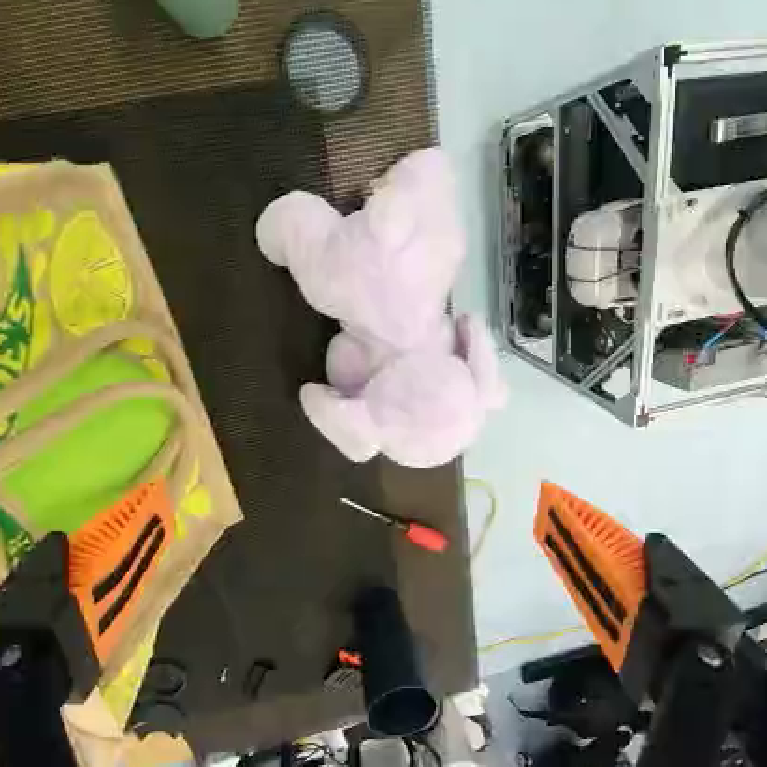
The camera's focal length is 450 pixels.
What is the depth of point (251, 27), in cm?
41.4
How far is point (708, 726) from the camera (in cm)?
9.0
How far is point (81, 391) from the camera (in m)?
0.363
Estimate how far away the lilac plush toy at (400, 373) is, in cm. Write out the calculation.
Real size ~ 23.0 cm
Edges: (356, 213), (426, 467)
Size in pixels = sqrt((426 - 356)**2 + (467 - 213)**2) = 263 px
Depth = focal length * real size / size in pixels = 450 * 23.0 / 263 = 39.4 cm
